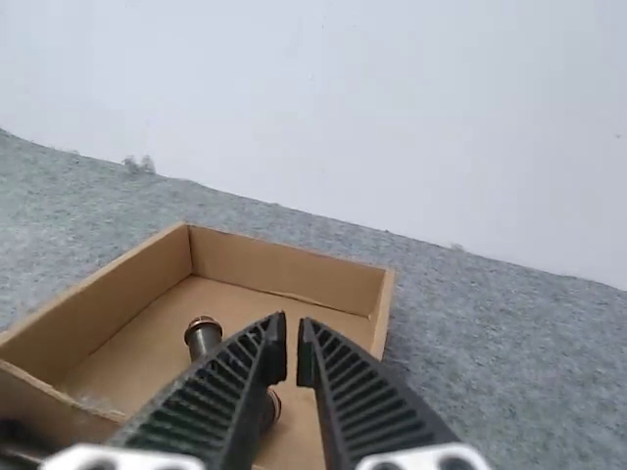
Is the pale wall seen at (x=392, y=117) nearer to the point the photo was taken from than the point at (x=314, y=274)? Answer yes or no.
No
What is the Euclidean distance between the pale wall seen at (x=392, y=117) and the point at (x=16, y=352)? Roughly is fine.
13 inches
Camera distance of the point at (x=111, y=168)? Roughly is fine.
20 inches
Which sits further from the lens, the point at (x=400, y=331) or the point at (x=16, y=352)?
The point at (x=400, y=331)
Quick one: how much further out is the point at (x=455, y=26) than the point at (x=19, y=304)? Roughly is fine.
4 inches
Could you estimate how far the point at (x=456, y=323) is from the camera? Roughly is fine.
12 inches
